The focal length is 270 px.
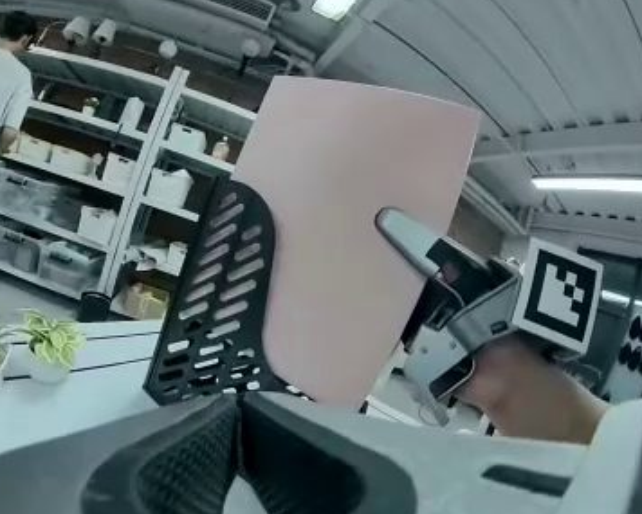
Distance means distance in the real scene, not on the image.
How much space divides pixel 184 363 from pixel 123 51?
3155 mm

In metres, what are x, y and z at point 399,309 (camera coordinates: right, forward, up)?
(0.071, 0.249, -0.046)

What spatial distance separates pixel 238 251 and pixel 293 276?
0.228 ft

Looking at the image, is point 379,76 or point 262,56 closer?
point 262,56

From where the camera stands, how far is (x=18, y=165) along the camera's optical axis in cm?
124.1

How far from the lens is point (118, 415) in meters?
0.237

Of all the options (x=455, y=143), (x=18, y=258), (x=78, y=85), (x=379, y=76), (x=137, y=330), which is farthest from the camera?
(x=379, y=76)

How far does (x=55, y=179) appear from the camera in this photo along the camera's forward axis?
4.558 ft

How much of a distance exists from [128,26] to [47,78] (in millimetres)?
948

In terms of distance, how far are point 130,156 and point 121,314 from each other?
55.88 inches

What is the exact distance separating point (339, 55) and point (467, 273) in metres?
2.893

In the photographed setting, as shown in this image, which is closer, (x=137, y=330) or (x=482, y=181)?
(x=137, y=330)

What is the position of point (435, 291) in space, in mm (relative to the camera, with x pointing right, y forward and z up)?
(101, 243, -29)

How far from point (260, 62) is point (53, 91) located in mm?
1908

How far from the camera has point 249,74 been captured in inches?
95.39

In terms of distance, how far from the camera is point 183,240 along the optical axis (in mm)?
2328

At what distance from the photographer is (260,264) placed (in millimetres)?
285

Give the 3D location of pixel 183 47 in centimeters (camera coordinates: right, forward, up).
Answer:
(-118.1, 202.1, 206.7)

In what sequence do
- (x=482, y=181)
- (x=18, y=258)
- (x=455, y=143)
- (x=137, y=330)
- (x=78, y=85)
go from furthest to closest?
(x=482, y=181) > (x=78, y=85) > (x=18, y=258) > (x=137, y=330) > (x=455, y=143)

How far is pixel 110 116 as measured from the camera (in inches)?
59.00

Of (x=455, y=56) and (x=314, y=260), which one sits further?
(x=455, y=56)

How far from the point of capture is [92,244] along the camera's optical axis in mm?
1469

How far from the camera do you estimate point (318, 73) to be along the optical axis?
96.45 inches
